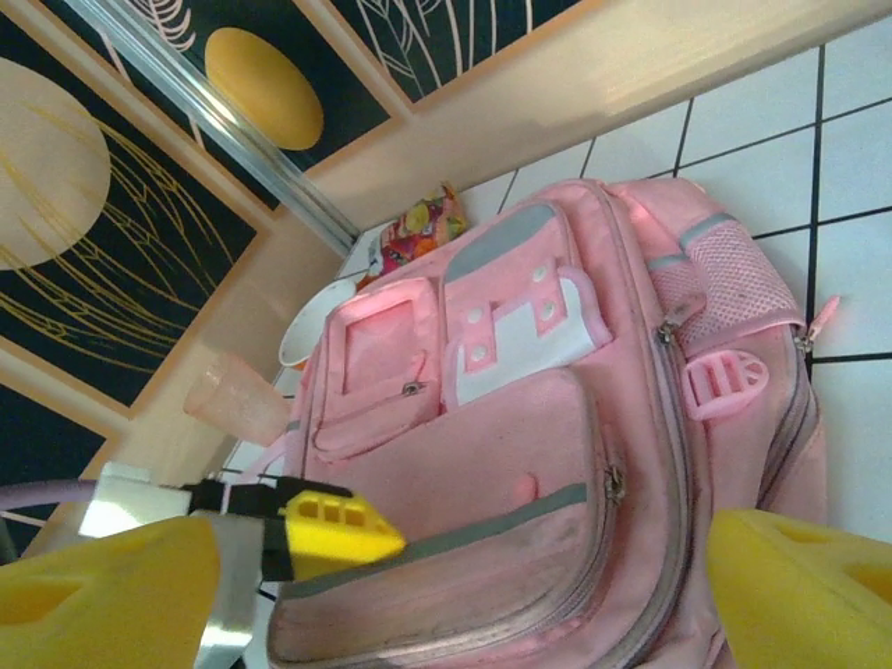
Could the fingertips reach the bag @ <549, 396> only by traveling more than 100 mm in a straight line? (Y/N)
Y
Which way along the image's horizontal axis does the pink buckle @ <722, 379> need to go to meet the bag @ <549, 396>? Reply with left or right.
Left
